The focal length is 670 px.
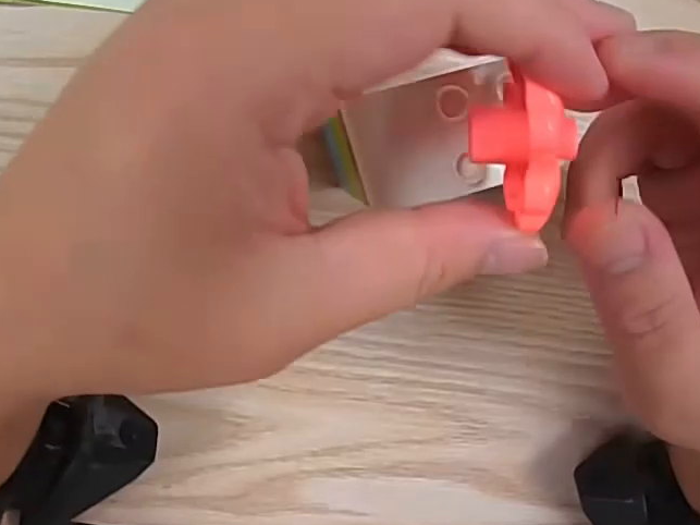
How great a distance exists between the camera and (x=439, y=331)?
0.261 meters

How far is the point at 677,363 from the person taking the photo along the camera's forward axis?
0.145 metres

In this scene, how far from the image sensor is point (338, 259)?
127mm

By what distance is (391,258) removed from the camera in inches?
5.20

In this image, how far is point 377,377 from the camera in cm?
26.1

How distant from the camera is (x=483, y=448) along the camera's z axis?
27.8 cm

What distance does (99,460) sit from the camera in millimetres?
189

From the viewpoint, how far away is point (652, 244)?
0.437 ft

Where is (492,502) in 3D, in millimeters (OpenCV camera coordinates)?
(67, 106, 286)

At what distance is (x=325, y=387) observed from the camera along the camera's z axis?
258 mm
